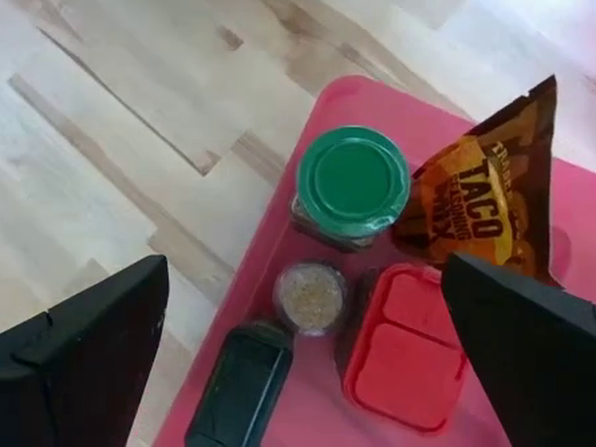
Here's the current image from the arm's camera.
Prompt: What's the camera depth reading for the green-lidded jar in millimetres? A rough figure will do.
Response: 172 millimetres

Prompt: Can you estimate how wide the green-lidded jar actually is in millimetres? A rough figure will do.
Response: 44 millimetres

Prompt: Find the real distance, not the image one, between the green-lidded jar at pixel (351, 182) and the taco packet at pixel (485, 193). Measure in millimetres. A rough figure will do.
Response: 69 millimetres

Prompt: How much distance separates the camera from the taco packet in millimetres? A rough figure will do.
Response: 195 millimetres

